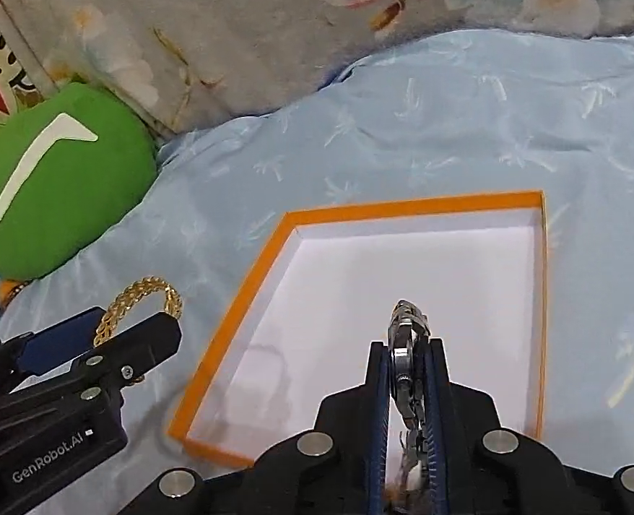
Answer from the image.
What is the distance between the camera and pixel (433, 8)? 419 mm
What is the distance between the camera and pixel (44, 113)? 616 mm
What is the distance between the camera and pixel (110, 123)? 625 mm
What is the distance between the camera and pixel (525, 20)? 389 mm
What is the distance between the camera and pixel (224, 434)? 272 mm
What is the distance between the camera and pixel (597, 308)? 224 mm
